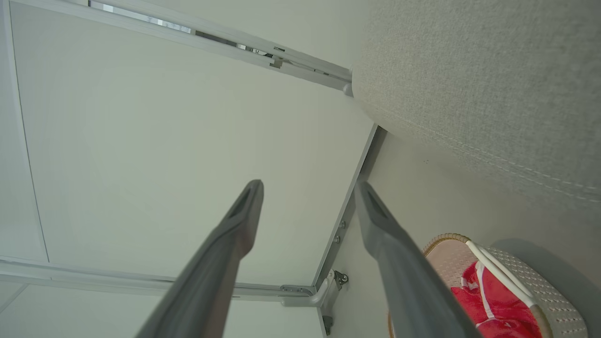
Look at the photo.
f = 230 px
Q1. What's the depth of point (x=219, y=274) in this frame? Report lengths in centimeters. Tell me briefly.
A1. Somewhere near 6.9 centimeters.

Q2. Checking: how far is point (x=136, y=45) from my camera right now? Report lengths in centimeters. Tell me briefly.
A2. Maybe 67.5 centimeters.

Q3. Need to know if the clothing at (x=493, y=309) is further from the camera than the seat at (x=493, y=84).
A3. Yes.

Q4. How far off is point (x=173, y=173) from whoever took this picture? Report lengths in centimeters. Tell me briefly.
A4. The camera is 84.3 centimeters from point (x=173, y=173).

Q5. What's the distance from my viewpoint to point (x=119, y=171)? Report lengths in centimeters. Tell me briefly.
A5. About 81.0 centimeters.

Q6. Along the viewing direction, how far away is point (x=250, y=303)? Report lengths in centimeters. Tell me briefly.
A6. Approximately 96.9 centimeters.

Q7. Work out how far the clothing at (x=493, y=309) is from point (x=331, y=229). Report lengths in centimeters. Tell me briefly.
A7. Roughly 69.9 centimeters.

